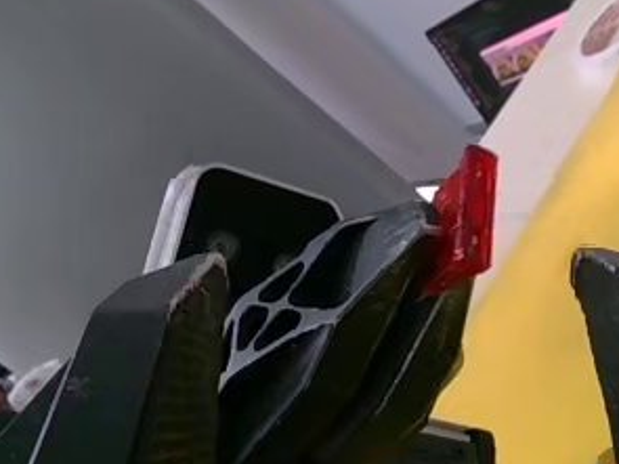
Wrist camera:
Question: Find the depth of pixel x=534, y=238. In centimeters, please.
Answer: 51.7 centimeters

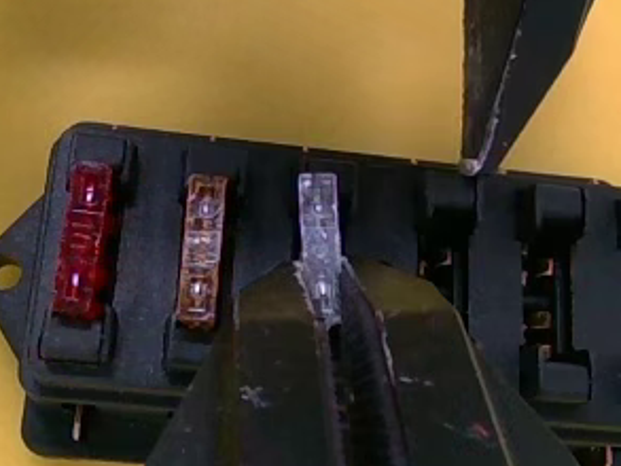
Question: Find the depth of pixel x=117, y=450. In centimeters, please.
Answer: 12.0 centimeters

